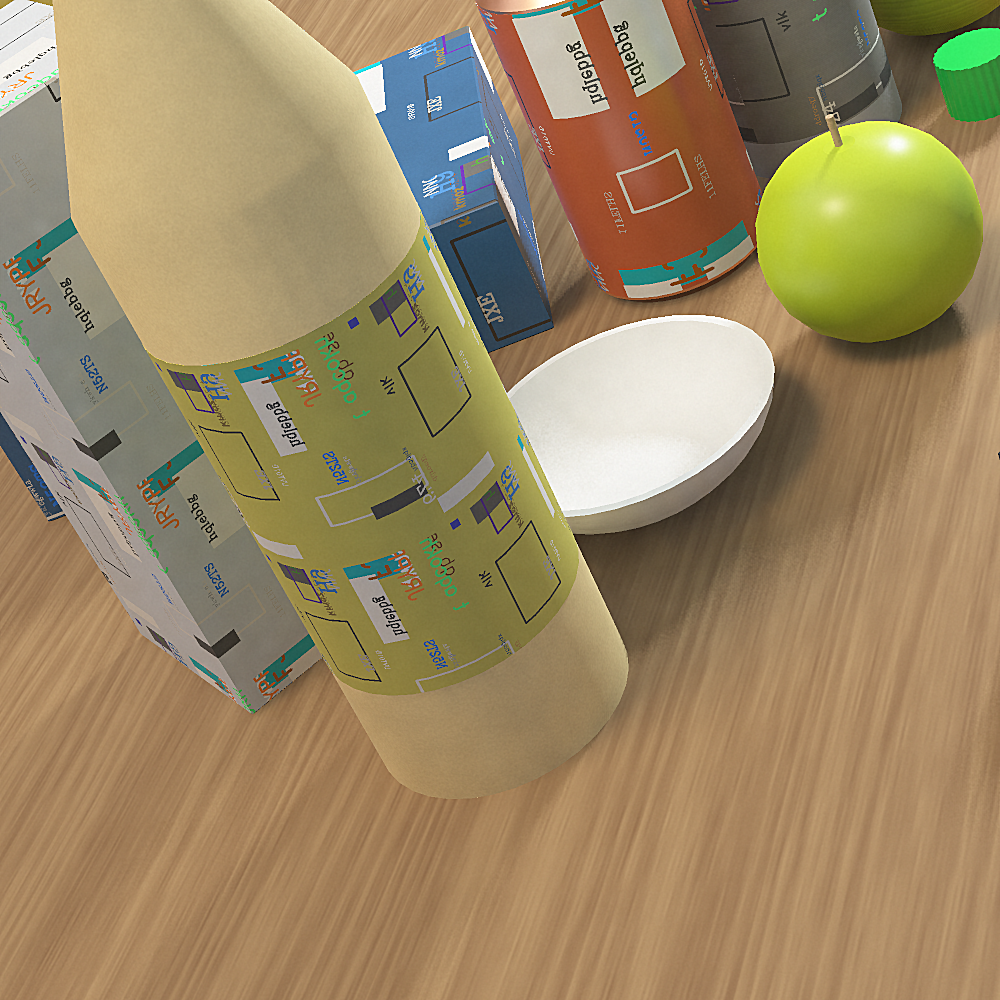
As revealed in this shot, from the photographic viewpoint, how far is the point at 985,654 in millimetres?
562

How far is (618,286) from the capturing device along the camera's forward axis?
760mm

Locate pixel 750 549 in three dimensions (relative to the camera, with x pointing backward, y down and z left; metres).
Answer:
(-0.633, 0.014, -0.072)

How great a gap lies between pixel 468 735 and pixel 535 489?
0.223 ft

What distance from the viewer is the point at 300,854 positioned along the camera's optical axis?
60.4 cm

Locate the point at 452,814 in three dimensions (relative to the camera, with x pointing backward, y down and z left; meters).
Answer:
(-0.593, 0.085, 0.013)

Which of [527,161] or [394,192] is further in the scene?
[527,161]

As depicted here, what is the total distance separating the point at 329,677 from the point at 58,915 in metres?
0.11

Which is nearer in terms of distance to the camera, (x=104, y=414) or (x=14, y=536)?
(x=104, y=414)

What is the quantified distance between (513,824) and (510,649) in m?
0.05

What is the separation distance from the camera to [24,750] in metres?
0.69

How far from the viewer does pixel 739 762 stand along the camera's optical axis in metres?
0.57

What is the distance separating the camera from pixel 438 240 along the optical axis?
750 mm

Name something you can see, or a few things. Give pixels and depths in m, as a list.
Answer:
- bowl [645,417]: 0.700 m

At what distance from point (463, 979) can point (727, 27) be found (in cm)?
36.7

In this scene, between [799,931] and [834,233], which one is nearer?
[799,931]

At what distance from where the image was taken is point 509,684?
1.882ft

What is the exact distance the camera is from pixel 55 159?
0.58 m
